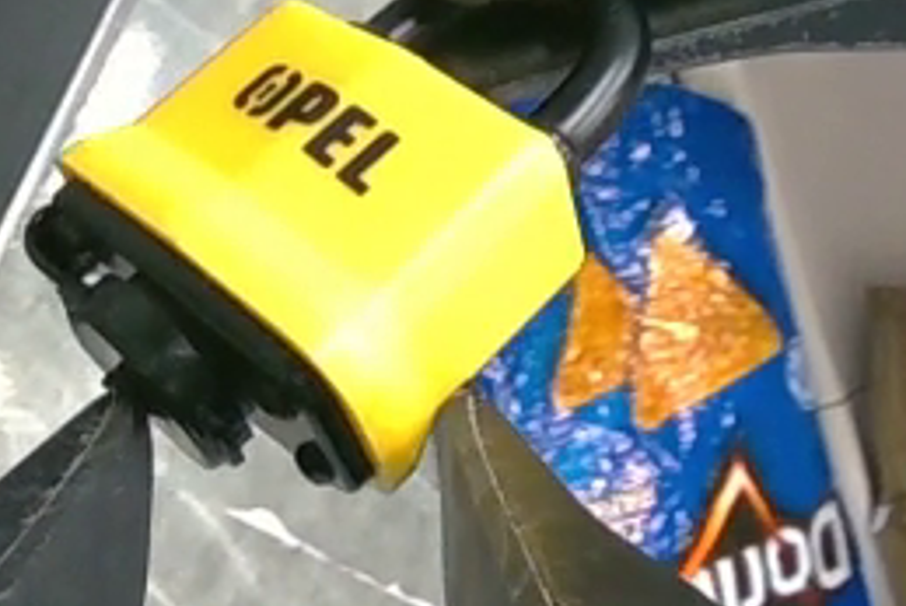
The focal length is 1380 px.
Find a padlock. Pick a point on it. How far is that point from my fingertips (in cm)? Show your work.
Where the fingertips would meet: at (291, 429), depth ~ 14.9 cm
Padlock: at (302, 250), depth ~ 13.0 cm
Ahead = object depth - fingertip depth = 13.0 - 14.9 = -1.9 cm
Right of the fingertips ~ 0.2 cm
Down from the fingertips ~ -1.9 cm
Distance = sqrt(ahead**2 + right**2 + down**2) = sqrt((-1.9)**2 + 0.2**2 + (-1.9)**2) = 2.7 cm
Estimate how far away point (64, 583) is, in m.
0.103
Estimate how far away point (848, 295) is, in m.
0.583
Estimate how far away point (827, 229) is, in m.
0.586
